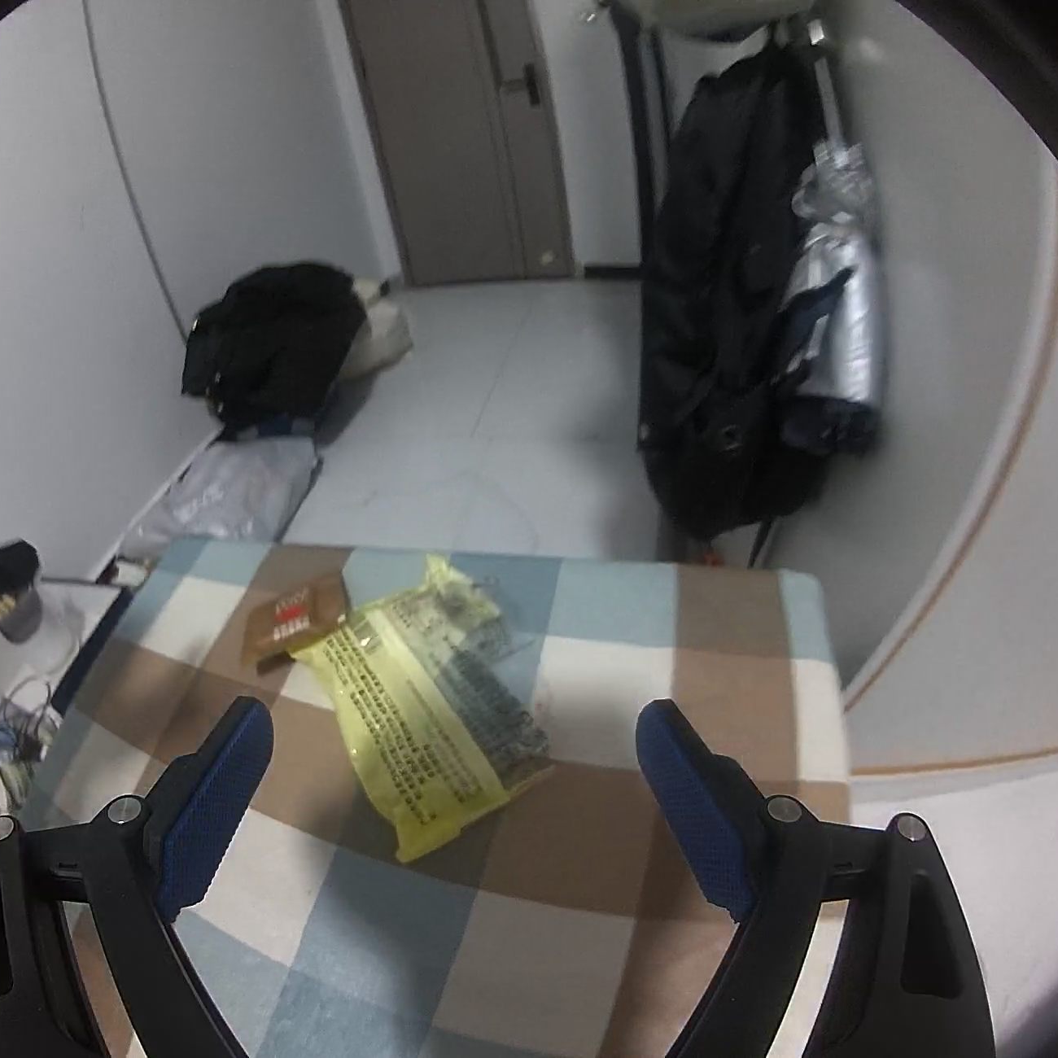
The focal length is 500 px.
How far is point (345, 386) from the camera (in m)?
1.467
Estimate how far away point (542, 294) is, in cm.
185.7
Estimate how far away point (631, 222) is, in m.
1.708
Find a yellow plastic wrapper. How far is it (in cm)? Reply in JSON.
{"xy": [435, 701], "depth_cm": 20.4}
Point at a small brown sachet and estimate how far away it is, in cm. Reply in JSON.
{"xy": [295, 619], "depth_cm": 25.0}
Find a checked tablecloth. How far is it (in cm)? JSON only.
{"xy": [523, 920], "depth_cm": 15.3}
